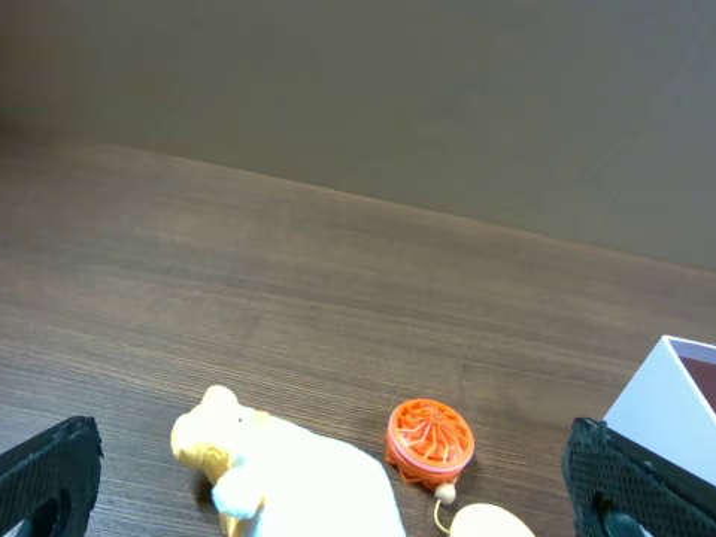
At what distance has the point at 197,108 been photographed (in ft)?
1.941

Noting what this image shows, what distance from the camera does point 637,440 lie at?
11.79 inches

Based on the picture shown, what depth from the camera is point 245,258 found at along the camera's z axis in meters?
0.457

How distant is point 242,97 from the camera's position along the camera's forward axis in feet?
1.901

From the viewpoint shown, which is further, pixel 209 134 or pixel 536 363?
pixel 209 134

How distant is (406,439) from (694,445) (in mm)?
149

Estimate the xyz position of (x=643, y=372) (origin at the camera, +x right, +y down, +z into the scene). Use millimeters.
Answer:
(178, 65, 308)

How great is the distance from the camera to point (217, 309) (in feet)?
1.265

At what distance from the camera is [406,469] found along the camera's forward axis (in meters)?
0.279

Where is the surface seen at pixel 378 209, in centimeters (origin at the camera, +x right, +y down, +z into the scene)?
(2.4, -7.3, 60.2)

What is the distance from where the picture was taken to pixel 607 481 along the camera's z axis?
83mm

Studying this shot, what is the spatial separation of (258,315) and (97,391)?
0.433ft

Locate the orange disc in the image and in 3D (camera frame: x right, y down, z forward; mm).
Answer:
(431, 439), at (43, 101, 288)

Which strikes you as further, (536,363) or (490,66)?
(490,66)

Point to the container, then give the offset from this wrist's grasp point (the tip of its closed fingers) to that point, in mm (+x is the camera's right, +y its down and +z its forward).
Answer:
(692, 425), offset (181, 49, 165)

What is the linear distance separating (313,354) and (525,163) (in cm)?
37.5

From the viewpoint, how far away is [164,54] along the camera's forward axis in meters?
0.561

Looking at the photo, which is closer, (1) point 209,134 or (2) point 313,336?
(2) point 313,336

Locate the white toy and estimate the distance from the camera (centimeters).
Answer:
(290,478), 19.9 centimeters

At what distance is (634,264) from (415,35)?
0.382 meters
